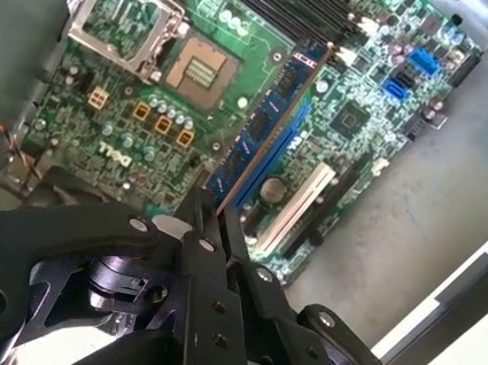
From the image, the width of the processor chip seen at (201,75) is estimated at 4 cm.
The range from the camera to the processor chip seen at (201,75) is 32 cm.
A string stretched from the processor chip seen at (201,75) to the square chip seen at (351,118) would measure 11 cm.
From where the picture was taken, the square chip seen at (351,118) is about 33 cm away.
